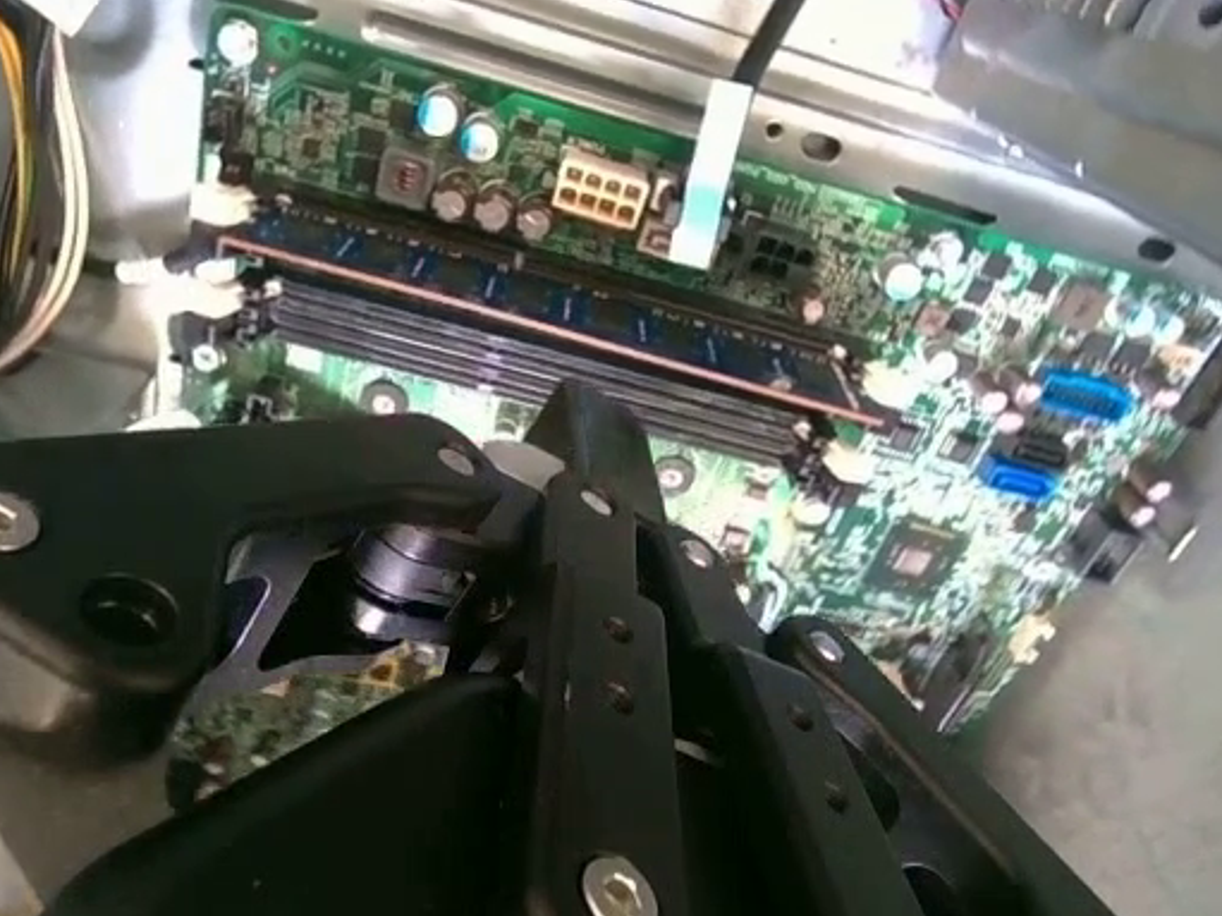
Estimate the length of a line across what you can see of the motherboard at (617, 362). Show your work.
True span ≈ 23.4 cm
Edges: (224, 236), (1185, 544)
Span in the image = √((1185 - 224)² + (544 - 236)²) = 1009 px
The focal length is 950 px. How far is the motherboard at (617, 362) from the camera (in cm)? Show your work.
Depth = focal length · true span / span in the image = 950 · 23.4 / 1009 = 22.0 cm
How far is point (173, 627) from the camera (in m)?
0.070
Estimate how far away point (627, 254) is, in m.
0.210
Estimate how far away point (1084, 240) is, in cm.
21.7
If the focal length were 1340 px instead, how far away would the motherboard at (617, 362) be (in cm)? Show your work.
Depth = focal length · true span / span in the image = 1340 · 23.4 / 1009 = 31.1 cm
